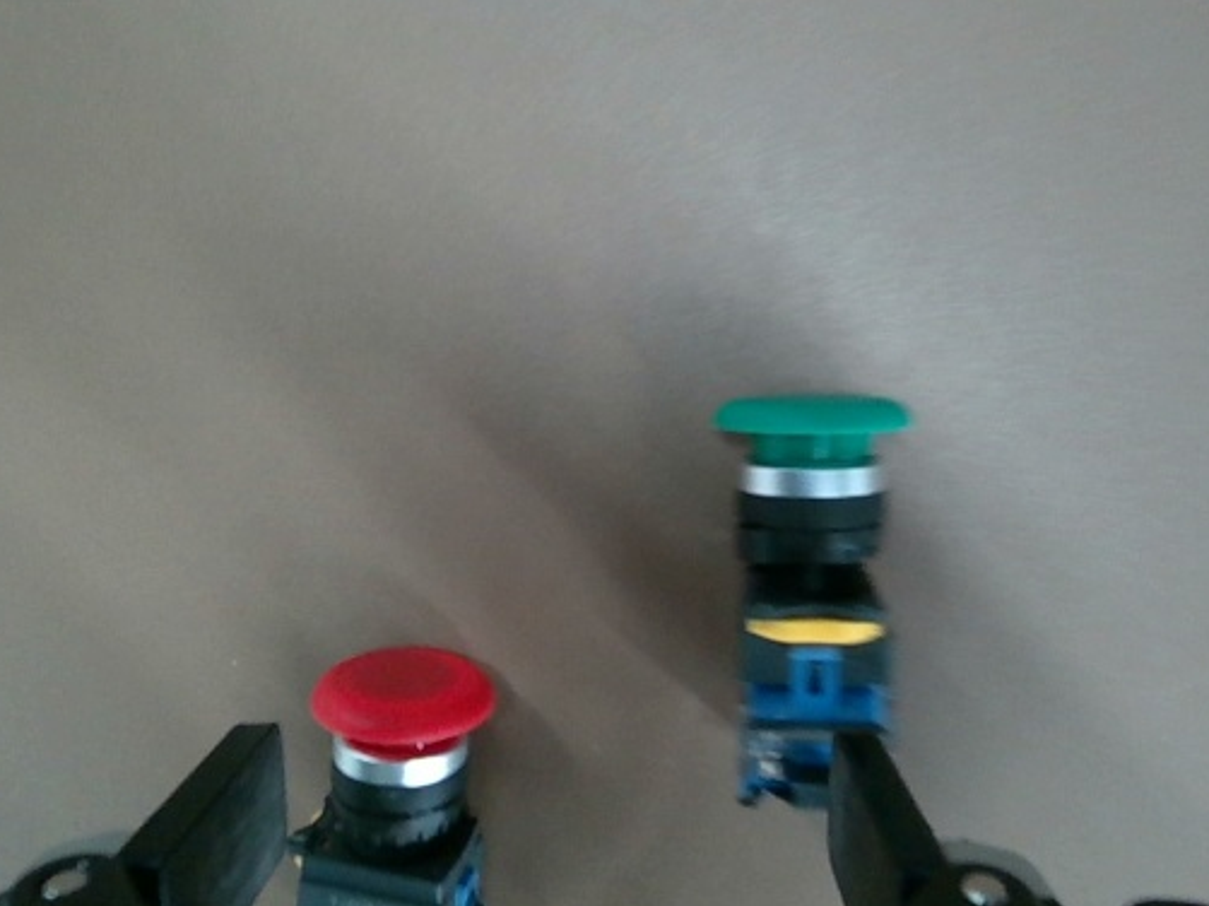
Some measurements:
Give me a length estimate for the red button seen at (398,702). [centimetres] 3.7 cm
